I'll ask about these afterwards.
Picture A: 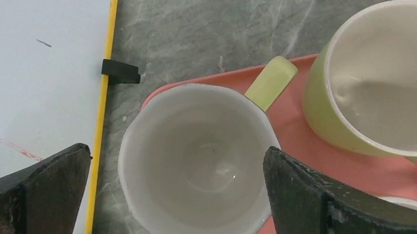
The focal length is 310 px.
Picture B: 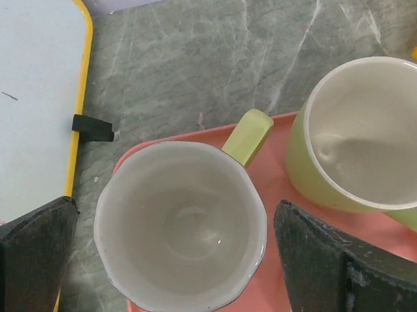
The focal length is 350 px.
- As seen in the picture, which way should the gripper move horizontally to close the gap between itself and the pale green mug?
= right
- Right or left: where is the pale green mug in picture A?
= right
